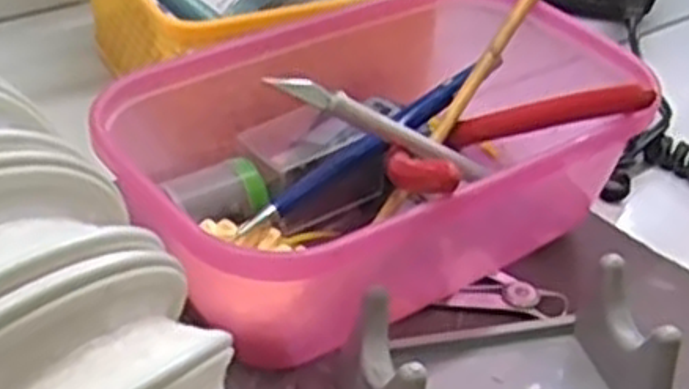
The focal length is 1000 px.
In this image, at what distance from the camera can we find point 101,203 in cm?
11.7

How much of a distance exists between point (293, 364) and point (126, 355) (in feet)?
0.748

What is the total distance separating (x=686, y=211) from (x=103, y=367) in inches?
15.14

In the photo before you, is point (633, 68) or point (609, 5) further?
point (609, 5)

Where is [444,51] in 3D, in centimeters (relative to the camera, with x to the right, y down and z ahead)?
(4.4, -6.3, 45.2)

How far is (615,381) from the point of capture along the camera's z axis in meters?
0.323

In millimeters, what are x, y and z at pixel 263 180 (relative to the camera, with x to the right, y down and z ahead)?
(-30, -5, 368)

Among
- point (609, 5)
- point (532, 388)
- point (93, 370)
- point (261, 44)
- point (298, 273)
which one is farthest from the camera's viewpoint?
point (609, 5)

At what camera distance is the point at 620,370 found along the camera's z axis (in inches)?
12.66

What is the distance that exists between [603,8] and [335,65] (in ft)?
0.729

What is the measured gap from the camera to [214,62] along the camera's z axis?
36.8 centimetres

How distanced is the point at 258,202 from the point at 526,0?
0.450 feet

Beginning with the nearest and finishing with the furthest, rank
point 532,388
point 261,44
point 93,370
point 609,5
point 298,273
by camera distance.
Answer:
point 93,370 → point 298,273 → point 532,388 → point 261,44 → point 609,5

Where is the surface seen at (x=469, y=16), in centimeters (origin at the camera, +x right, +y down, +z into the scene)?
(5.4, -7.7, 44.2)

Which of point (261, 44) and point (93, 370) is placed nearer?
point (93, 370)

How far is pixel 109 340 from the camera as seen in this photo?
9.9 centimetres

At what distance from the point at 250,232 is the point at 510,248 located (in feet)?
0.336

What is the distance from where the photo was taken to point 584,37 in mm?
400

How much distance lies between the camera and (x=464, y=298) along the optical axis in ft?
1.192

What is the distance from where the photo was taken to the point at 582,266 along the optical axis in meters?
0.393

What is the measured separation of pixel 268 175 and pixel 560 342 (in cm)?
12.0

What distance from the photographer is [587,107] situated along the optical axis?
0.357 meters

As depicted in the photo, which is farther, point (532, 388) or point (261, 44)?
point (261, 44)
